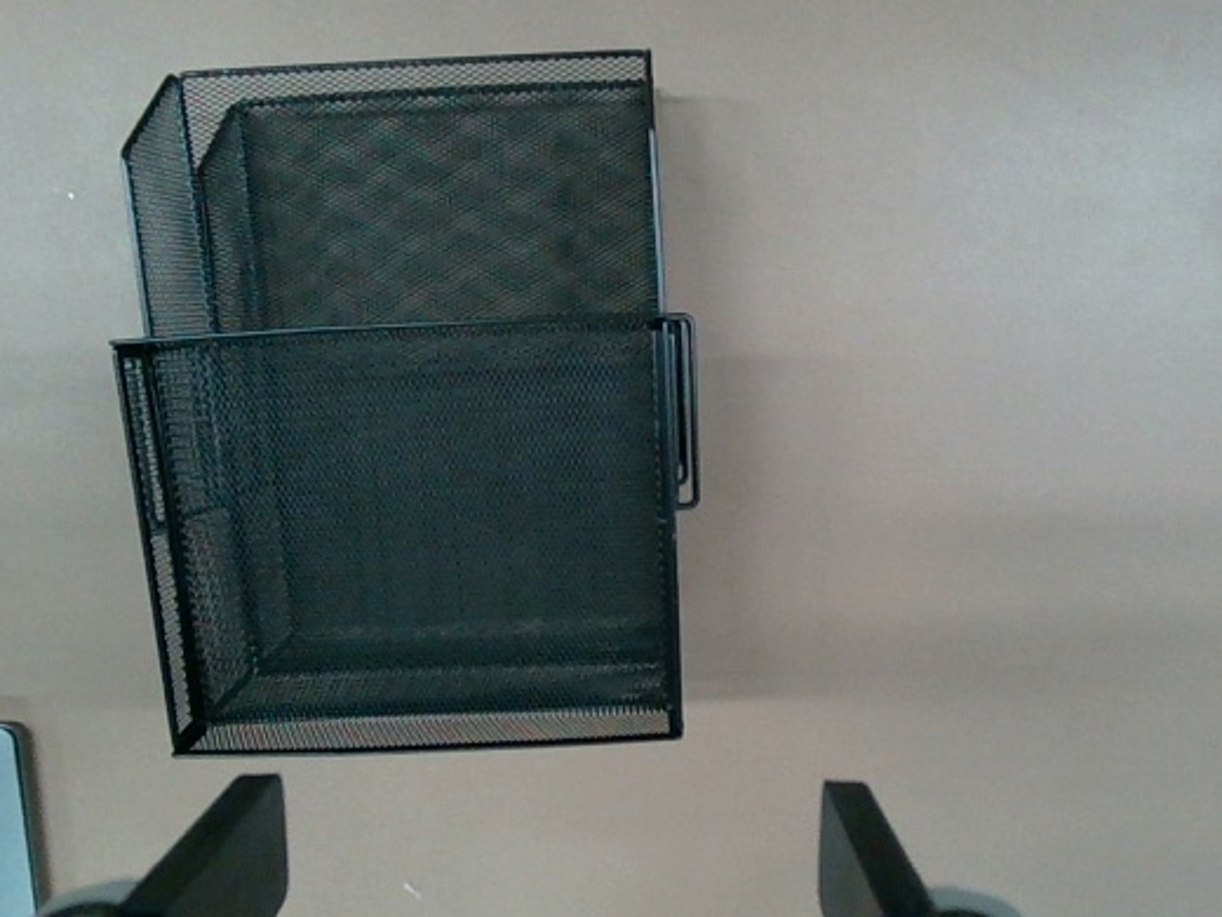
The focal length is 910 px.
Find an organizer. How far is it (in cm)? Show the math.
Pixel: (410, 386)
Opposite edges: (392, 62), (421, 745)
Size in pixels = sqrt((421 - 392)^2 + (745 - 62)^2) = 684 px
Real size ≈ 37.9 cm
Distance = focal length * real size / size in pixels = 910 * 37.9 / 684 = 50.4 cm
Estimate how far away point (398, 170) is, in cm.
53.2
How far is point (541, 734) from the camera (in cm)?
43.1
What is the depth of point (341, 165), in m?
0.531
